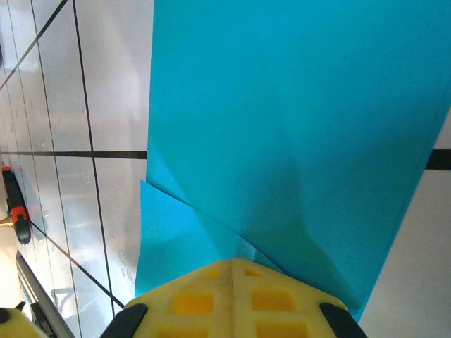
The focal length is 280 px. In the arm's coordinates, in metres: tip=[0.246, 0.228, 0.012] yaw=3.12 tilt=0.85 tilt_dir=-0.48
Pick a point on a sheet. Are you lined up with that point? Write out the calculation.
Sheet: pixel (282, 105)
Going straight down, the gripper lands at: (239, 270)
Error right in the image ≈ 0.019 m
Error up in the image ≈ 0.053 m
Image right, in the arm's axes = (cos(yaw), sin(yaw)) = (cos(3.12), sin(3.12)) = (-1.000, 0.022)
Image up, in the arm's axes = (-sin(yaw), cos(yaw)) = (-0.022, -1.000)
Move = error right × image right + error up × image up = 0.019 × (-1.000, 0.022) + 0.053 × (-0.022, -1.000) = (-0.020, -0.053) m
Goal = tip + move = (0.246, 0.228) + (-0.020, -0.053) = (0.226, 0.175) m
Distance to move = √((-0.020)² + (-0.053)²) = 0.057 m
Lined up (within 0.02 m)? 0.057 ≥ 0.02, so no
